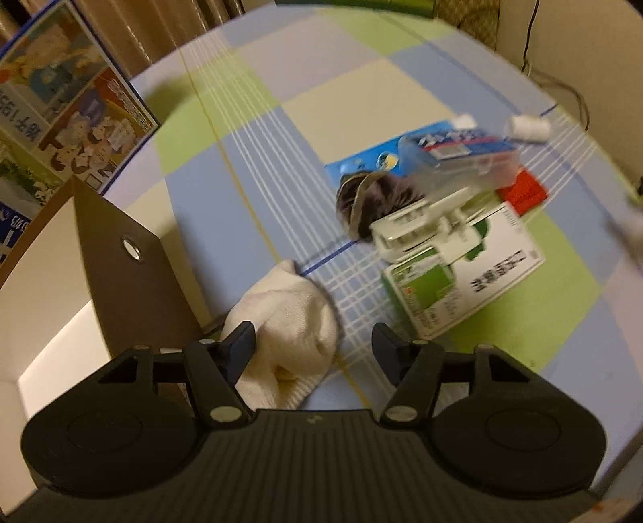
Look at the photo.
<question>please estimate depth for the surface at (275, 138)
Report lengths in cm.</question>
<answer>27.8 cm or so.</answer>
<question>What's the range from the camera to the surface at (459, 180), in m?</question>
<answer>I'd say 0.173 m.</answer>
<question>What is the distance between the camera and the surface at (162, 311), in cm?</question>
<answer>17.7 cm.</answer>
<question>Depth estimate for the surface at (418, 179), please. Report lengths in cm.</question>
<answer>Roughly 19.4 cm from the viewpoint.</answer>
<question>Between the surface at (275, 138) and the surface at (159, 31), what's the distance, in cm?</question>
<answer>That's roughly 126.3 cm.</answer>
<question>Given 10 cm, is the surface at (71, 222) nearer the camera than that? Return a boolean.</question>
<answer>False</answer>
